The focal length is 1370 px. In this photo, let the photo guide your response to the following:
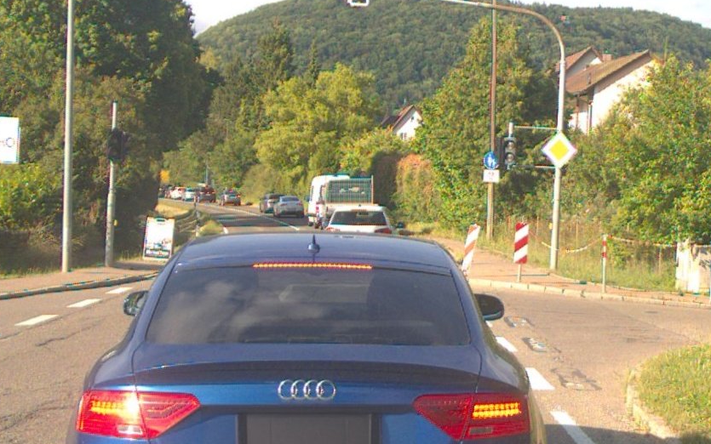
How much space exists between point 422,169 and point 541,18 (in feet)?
129

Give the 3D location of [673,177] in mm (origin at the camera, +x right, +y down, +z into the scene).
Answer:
(6485, -874, 27760)

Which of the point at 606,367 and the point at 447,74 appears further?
the point at 447,74

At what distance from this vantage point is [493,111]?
5131cm

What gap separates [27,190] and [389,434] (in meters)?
36.1

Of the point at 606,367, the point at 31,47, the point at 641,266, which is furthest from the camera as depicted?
the point at 31,47

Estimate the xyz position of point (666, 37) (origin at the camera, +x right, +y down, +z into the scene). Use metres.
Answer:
(8.08, -4.56, 35.26)

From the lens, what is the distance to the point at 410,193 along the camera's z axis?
73070 mm

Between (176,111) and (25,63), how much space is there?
17.5m

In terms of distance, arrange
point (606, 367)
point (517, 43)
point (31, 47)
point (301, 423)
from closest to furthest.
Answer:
point (301, 423) → point (606, 367) → point (517, 43) → point (31, 47)

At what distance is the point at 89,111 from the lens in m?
46.9

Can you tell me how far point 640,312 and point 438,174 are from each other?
1444 inches

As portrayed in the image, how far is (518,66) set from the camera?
175 feet

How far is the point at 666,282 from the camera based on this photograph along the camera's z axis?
27.6m

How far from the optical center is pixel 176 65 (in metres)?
71.5

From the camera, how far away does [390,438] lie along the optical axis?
4.60 m

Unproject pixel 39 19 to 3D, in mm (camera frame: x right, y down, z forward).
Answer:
(-15569, -9561, 68961)

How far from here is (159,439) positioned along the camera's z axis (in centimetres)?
462

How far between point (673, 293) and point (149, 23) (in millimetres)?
48839

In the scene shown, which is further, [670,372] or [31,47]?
[31,47]

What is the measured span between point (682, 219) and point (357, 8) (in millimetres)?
8755

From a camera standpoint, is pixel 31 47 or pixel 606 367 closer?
pixel 606 367

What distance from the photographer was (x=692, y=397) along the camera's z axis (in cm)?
1021
